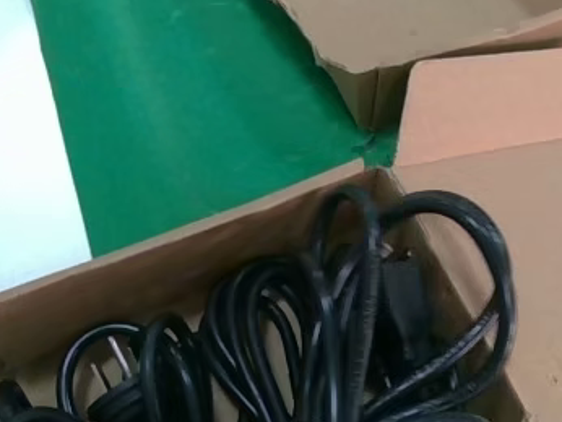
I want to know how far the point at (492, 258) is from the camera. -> Maybe 23.5 centimetres.
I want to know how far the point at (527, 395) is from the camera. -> Maybe 22.0 centimetres.
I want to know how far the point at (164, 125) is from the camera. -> Maybe 36.5 centimetres.
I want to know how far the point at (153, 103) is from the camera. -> Maybe 37.4 centimetres.
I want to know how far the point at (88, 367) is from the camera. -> Maybe 28.3 centimetres.
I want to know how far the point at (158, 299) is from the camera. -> Maybe 29.2 centimetres.
